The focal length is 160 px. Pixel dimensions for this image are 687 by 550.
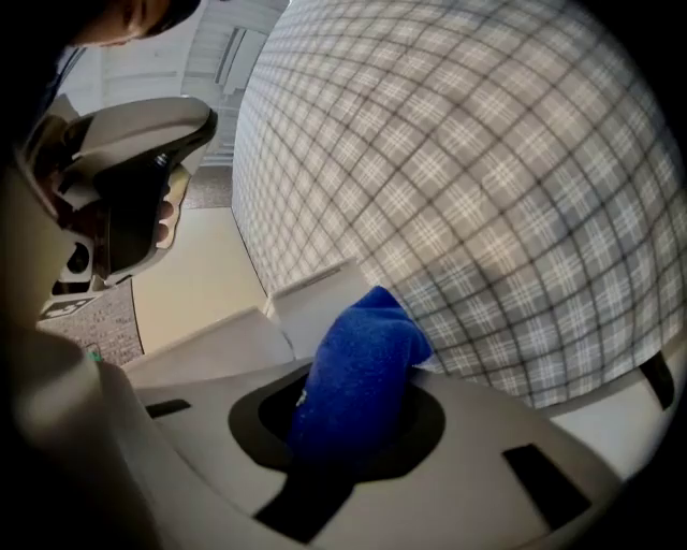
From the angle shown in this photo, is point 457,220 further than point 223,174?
No

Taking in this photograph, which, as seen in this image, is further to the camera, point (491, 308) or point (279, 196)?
point (279, 196)

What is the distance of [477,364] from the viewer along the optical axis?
22.7cm

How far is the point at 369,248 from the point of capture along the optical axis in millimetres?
332

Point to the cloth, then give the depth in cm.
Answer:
(359, 364), 7.0 cm

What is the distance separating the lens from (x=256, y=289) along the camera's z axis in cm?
108.9

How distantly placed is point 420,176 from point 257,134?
29.77 inches

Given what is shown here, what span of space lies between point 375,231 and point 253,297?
1047 mm

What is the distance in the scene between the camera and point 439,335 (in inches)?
10.69

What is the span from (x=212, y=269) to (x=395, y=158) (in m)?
1.250

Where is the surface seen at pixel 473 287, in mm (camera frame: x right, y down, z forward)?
(204, 19, 211)

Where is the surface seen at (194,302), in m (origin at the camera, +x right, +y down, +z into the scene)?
(-0.942, 0.176, 0.815)

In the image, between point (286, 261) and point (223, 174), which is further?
point (223, 174)

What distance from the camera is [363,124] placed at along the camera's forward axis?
248 mm

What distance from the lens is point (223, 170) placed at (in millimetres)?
2783

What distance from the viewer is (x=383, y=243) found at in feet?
1.000

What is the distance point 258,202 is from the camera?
0.704 m

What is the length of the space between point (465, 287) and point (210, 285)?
4.222ft
